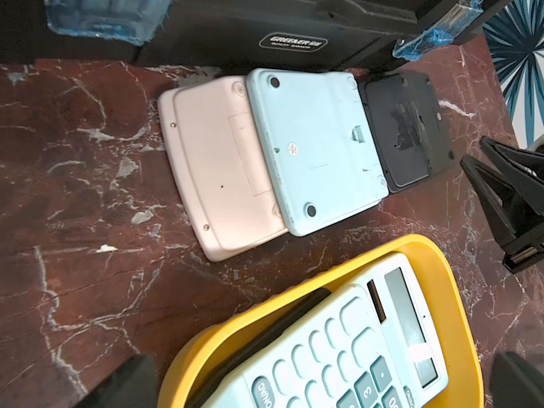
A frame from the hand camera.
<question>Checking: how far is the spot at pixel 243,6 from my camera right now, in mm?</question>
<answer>Around 187mm</answer>
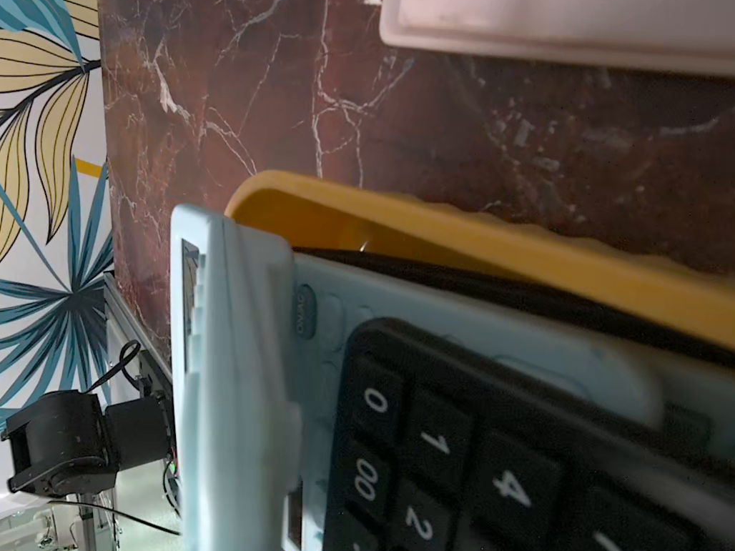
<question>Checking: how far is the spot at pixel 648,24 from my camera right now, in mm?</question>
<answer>Around 124mm</answer>
